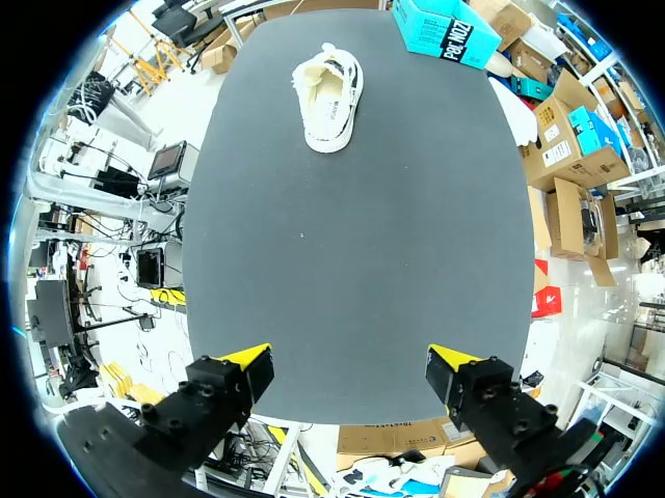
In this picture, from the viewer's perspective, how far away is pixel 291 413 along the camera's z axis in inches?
13.01

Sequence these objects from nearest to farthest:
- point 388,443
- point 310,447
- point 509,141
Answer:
1. point 509,141
2. point 388,443
3. point 310,447

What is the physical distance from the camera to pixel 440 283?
0.326 m

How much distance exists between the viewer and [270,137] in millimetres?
337

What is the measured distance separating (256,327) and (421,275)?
0.281m

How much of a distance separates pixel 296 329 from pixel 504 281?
375 mm

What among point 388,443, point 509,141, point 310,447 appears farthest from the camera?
point 310,447

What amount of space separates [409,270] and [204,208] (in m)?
0.384

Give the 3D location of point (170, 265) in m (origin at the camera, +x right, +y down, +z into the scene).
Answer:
(-0.861, 0.001, 0.816)

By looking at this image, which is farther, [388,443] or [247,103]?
[388,443]

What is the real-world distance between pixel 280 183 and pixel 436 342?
14.68 inches

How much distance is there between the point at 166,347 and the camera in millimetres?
1140

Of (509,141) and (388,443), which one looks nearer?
(509,141)

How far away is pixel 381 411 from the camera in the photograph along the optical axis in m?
0.327

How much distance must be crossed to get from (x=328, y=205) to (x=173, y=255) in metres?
0.985

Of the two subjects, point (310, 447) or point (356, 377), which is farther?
point (310, 447)

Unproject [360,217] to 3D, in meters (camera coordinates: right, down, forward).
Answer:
(0.021, -0.073, 0.330)

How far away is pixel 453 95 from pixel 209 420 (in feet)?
1.890

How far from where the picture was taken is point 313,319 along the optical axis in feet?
1.083

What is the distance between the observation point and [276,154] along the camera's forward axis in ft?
1.101

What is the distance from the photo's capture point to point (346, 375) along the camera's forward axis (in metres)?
0.329

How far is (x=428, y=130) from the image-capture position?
1.079ft

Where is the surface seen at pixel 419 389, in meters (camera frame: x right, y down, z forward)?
(0.128, 0.221, 0.326)
